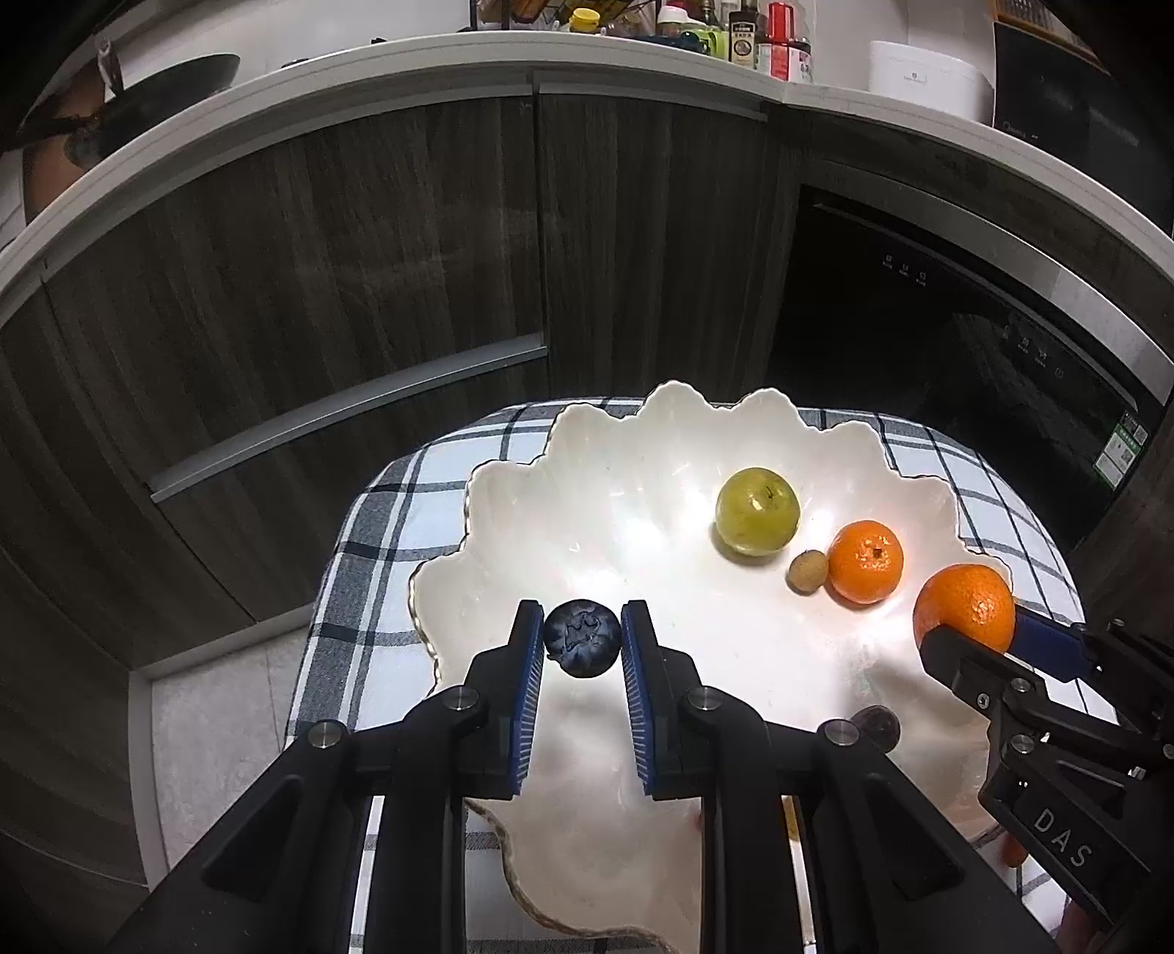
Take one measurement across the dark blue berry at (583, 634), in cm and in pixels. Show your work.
Actual span ≈ 2.1 cm
Edge pixels: (583, 599), (583, 678)
Apparent span = 678 − 599 = 79 px
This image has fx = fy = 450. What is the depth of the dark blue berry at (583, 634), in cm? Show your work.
Distance from the camera = focal length × actual span / apparent span = 450 × 2.1 / 79 = 12.0 cm
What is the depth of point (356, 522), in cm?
26.3
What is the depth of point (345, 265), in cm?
37.9
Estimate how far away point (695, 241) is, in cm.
55.2
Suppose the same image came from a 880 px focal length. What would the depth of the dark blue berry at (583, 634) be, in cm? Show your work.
Distance from the camera = focal length × actual span / apparent span = 880 × 2.1 / 79 = 23.4 cm
